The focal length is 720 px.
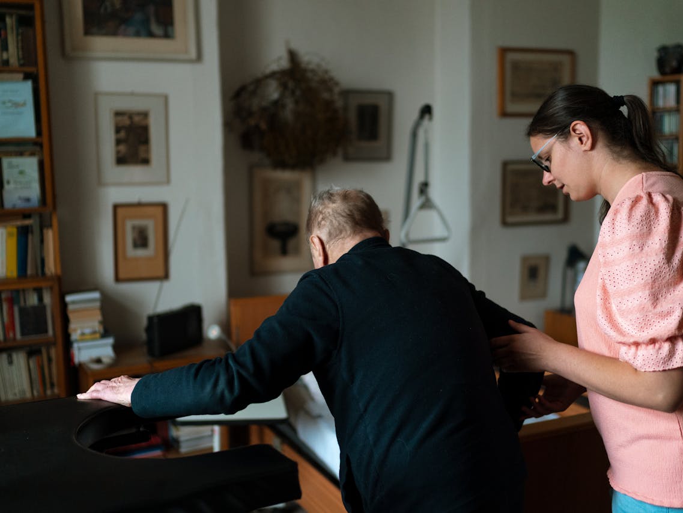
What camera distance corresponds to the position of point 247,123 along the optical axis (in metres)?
4.21

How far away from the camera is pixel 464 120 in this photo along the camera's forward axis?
4702 millimetres

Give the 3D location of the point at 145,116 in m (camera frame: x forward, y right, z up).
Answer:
(3.96, -1.08, 0.77)

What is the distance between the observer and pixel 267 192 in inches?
177

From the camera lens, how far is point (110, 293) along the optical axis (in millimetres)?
4028

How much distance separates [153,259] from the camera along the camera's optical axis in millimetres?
4069

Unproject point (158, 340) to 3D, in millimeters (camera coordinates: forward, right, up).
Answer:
(3672, -931, -424)

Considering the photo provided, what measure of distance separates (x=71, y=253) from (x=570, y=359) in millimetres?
3199

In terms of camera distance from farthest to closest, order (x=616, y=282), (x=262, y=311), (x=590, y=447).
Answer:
1. (x=262, y=311)
2. (x=590, y=447)
3. (x=616, y=282)

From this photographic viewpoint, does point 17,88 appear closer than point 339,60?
Yes

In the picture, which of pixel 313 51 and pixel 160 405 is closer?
pixel 160 405

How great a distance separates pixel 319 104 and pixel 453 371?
3221 millimetres

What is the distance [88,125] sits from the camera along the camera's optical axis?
3.88 meters

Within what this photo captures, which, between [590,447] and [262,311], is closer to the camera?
[590,447]

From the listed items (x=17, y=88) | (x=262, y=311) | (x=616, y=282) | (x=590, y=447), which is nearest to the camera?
(x=616, y=282)

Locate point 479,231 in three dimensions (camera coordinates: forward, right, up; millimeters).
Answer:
(4787, 914, 164)

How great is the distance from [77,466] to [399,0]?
4179 mm

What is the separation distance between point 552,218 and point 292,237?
6.02 feet

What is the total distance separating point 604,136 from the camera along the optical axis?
1.41 meters

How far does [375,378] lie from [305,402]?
1.64 meters

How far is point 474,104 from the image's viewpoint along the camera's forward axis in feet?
15.2

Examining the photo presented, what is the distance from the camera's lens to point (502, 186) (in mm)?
4810

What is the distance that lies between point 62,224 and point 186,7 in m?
1.36
